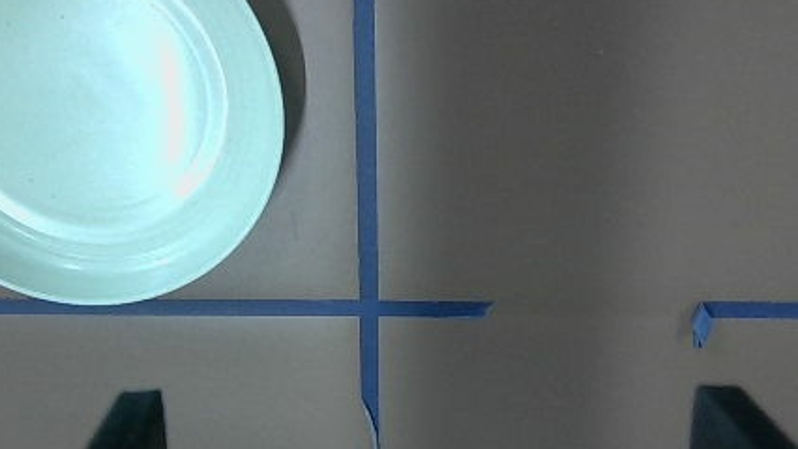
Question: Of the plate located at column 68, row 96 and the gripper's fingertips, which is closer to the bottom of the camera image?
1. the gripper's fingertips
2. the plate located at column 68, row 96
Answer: 1. the gripper's fingertips

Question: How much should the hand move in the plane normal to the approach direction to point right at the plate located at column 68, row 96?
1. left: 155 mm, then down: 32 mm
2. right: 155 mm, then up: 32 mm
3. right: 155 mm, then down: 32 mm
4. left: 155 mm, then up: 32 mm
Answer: 4. left: 155 mm, then up: 32 mm

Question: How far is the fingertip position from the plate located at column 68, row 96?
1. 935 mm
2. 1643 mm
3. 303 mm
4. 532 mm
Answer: 3. 303 mm

